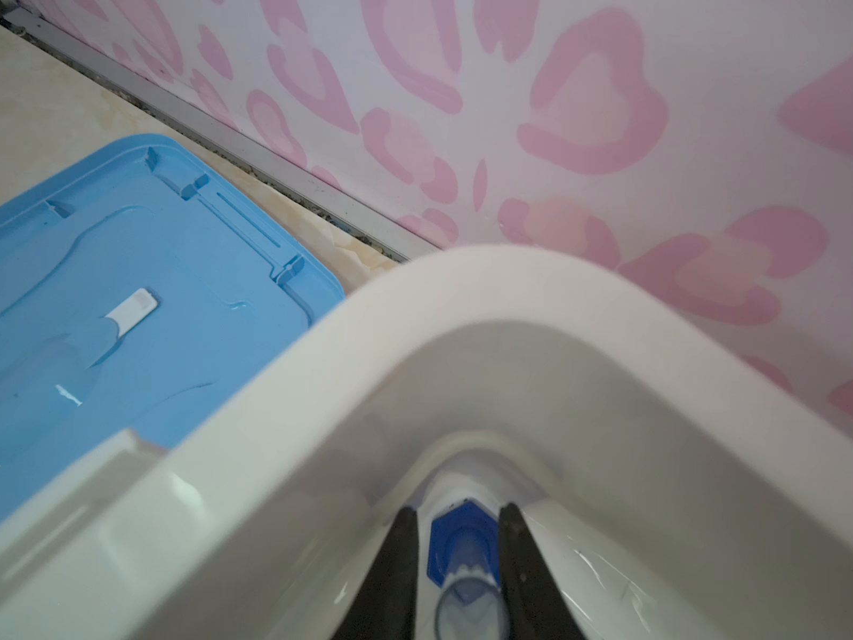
### What is the fingertip distance to the light blue plastic lid seen at [136, 221], in cm?
about 30.8 centimetres

